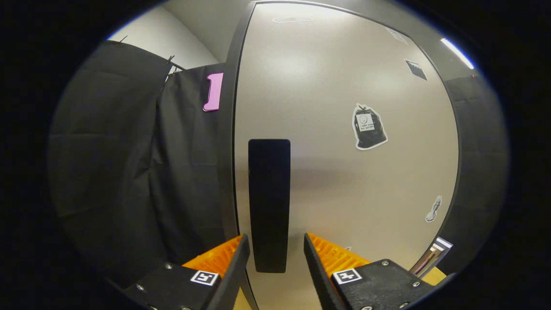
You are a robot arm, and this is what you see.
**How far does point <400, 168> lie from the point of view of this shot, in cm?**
approx. 14.0 cm

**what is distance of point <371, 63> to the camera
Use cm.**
approx. 14.0 cm

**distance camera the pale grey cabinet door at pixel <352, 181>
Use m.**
approx. 0.140 m

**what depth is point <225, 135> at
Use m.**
approx. 0.141 m

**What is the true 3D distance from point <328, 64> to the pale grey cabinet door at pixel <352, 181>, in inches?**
approx. 6.0 in

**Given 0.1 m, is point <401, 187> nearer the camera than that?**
nope

